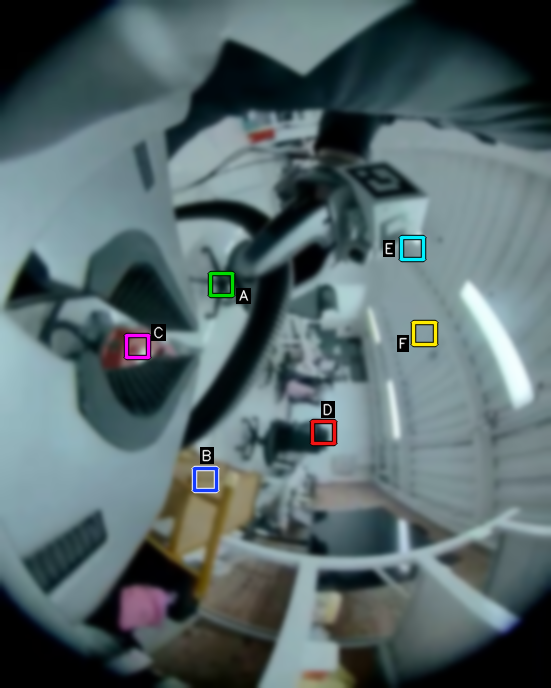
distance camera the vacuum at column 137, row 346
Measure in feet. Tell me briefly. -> Maybe 1.5 feet.
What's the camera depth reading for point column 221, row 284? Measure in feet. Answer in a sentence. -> I'd estimate 4.6 feet.
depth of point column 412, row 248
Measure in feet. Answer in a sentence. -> The camera is 7.5 feet from point column 412, row 248.
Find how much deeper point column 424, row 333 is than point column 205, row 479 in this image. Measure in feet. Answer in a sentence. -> Point column 424, row 333 is farther by 6.4 feet.
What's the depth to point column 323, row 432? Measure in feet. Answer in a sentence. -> It's about 7.0 feet away.
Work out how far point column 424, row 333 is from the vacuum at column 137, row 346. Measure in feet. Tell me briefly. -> Straight line: 11.9 feet.
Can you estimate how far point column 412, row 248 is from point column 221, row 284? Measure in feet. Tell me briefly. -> About 11.1 feet apart.
